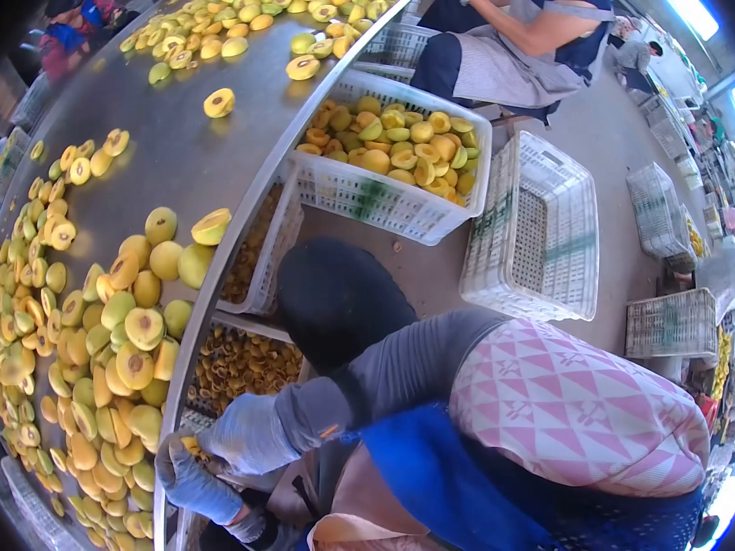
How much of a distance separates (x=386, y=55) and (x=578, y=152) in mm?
1104

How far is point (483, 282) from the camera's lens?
712mm

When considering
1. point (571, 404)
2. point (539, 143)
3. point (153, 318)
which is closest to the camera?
point (571, 404)

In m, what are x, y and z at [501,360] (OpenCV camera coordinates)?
(0.107, 0.067, 0.198)

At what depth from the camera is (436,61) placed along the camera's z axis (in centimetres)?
53.2

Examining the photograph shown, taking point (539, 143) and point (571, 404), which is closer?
point (571, 404)

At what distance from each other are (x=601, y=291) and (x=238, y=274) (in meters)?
1.448

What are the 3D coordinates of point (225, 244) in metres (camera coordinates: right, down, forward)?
(-0.196, -0.044, 0.352)

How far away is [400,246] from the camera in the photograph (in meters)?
0.856

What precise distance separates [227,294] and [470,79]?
0.827 metres

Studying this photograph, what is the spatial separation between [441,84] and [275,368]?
88.5cm

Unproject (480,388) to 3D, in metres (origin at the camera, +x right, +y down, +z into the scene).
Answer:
(0.087, 0.086, 0.191)

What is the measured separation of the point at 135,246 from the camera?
341 mm

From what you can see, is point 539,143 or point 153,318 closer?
point 153,318

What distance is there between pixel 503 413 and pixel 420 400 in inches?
5.55

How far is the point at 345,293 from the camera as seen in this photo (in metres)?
0.310

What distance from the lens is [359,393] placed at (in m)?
0.270

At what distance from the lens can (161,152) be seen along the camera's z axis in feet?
1.367

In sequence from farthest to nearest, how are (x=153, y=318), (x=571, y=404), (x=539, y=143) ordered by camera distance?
(x=539, y=143)
(x=153, y=318)
(x=571, y=404)

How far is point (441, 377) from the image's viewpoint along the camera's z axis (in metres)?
0.275

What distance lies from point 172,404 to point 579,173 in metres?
1.246

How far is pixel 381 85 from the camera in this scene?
0.668m

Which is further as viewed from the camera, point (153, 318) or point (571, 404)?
point (153, 318)
